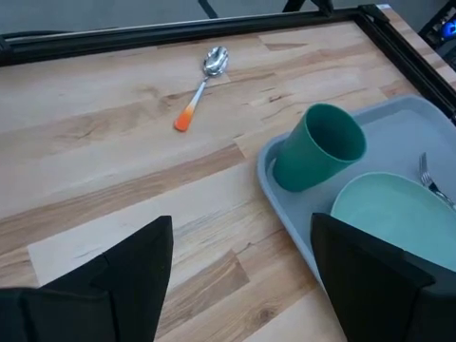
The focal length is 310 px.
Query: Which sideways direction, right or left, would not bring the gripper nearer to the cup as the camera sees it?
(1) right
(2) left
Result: (2)
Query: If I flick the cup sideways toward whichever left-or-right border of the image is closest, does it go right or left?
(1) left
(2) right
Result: (2)
